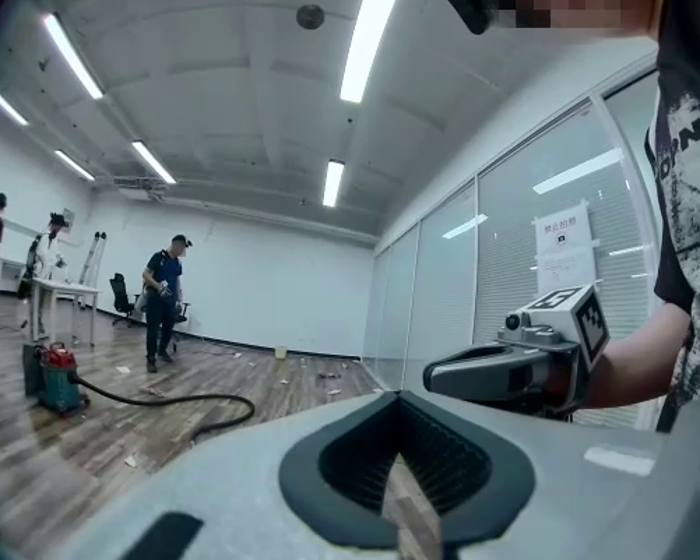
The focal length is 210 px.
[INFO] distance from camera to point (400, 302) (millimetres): 2867
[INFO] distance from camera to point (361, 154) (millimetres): 3387
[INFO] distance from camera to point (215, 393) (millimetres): 2029
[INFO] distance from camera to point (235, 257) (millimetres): 4519
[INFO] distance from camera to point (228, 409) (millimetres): 1752
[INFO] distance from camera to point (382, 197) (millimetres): 4404
